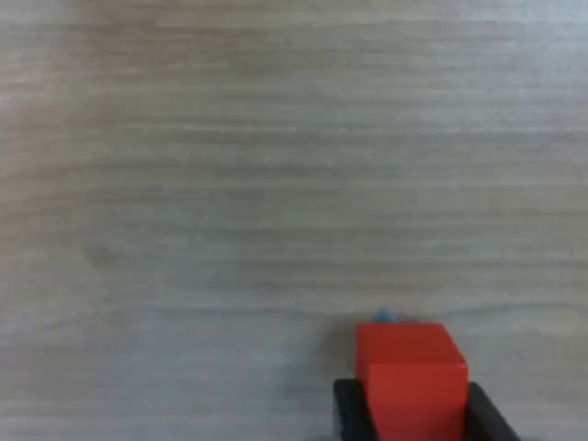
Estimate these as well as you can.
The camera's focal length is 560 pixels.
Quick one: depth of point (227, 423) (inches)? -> 7.2
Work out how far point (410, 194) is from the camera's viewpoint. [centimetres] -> 16.5
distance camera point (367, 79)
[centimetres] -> 15.6
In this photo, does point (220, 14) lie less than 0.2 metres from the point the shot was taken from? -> Yes
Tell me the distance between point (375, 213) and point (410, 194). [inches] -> 0.5
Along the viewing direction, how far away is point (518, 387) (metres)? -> 0.183
